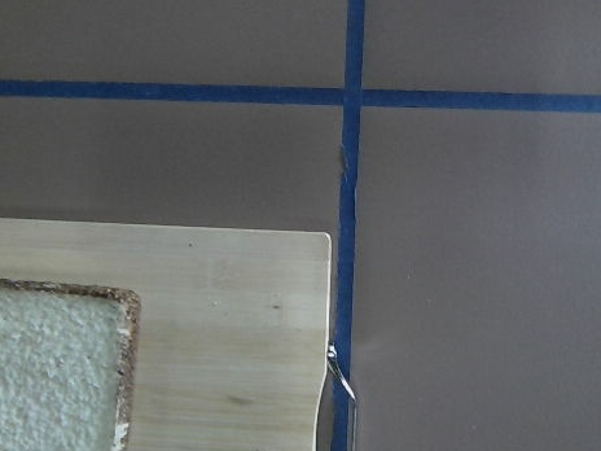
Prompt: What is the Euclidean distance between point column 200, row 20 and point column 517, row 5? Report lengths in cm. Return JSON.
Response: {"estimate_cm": 18.9}

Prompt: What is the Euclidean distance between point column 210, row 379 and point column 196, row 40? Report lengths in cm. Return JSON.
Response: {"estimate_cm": 20.2}

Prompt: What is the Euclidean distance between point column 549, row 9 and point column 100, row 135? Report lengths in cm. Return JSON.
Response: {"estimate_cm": 27.9}

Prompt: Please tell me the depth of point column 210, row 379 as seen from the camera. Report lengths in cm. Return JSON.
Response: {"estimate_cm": 35.3}

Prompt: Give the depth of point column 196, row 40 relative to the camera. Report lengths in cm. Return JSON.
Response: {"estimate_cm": 36.5}

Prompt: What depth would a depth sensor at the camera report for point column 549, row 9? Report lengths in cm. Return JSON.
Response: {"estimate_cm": 34.4}

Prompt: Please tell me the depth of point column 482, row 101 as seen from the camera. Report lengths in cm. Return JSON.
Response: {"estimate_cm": 34.9}

